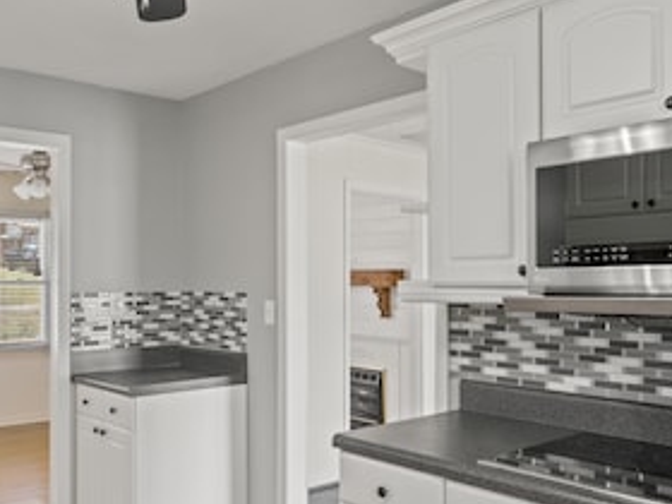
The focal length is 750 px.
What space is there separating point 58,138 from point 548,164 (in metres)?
2.56

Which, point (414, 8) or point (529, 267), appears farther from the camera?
point (414, 8)

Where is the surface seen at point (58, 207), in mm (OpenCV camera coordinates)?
(-1371, -217, 3654)

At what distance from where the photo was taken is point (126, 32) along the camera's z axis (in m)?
3.05

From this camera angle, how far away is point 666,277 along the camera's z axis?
69.3 inches

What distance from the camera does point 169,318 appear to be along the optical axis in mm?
4047

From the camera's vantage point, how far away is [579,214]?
1.94 m

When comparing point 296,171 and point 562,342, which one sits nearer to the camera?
point 562,342

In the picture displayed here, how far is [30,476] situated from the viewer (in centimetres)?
502

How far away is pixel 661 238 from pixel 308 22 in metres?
1.73

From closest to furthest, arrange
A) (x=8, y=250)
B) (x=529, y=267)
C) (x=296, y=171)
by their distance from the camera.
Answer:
(x=529, y=267) < (x=296, y=171) < (x=8, y=250)

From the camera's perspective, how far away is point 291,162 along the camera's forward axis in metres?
3.46

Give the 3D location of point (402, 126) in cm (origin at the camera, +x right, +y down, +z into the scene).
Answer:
(28, -54, 325)

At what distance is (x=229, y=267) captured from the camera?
377 cm

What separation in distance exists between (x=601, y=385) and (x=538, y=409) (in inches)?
8.7

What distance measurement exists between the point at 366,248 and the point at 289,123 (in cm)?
185

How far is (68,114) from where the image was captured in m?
3.71

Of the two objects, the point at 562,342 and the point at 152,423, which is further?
the point at 152,423

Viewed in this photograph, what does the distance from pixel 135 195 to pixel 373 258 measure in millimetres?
1811

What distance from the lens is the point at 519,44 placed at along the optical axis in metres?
2.11

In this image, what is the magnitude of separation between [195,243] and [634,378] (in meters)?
2.48

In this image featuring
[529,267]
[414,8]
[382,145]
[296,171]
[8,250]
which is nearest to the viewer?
[529,267]

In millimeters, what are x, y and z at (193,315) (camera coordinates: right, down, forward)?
(-770, 343, 3987)
